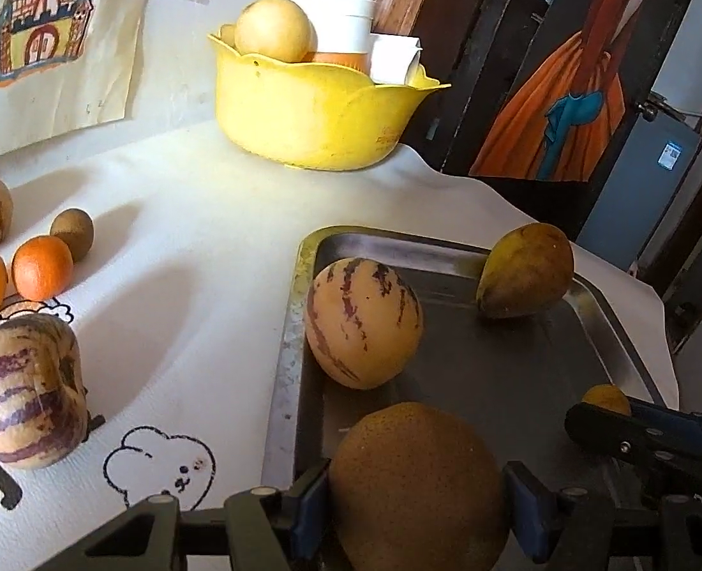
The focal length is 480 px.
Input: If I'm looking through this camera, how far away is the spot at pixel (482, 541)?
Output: 103 mm
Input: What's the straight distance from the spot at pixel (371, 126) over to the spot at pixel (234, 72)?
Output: 117 mm
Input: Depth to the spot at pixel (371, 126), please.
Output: 366 mm
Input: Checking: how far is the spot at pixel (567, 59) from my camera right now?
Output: 768 mm
